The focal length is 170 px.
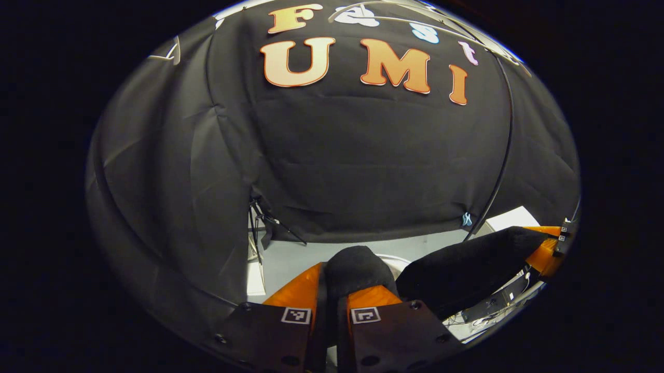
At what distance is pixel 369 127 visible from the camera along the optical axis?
2.153 ft

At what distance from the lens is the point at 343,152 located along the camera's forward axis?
73.1 cm

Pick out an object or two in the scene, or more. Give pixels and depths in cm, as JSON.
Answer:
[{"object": "pale grey floor", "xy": [290, 259], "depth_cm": 93.9}, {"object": "dark tripod-like stand", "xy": [278, 221], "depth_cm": 97.1}]

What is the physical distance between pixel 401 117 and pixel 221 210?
0.955 metres

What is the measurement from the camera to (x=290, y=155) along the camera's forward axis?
75.2 cm

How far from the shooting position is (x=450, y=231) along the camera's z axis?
0.960m

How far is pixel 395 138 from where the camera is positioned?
676mm

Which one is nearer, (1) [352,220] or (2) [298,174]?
(2) [298,174]

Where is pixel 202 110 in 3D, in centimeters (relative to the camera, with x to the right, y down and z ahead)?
(-55.9, -38.9, 48.0)

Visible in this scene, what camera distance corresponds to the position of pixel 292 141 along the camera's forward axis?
71.2cm

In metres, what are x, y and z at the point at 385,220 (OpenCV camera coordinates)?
(0.339, 0.227, 0.963)

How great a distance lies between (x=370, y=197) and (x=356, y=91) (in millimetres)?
601

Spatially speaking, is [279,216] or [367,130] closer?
[367,130]

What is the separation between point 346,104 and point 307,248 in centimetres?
95.2

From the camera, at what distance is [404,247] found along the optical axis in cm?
95.0

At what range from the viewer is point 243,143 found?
2.325ft

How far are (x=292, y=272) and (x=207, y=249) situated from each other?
1.709 ft

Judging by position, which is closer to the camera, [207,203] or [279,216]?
[207,203]
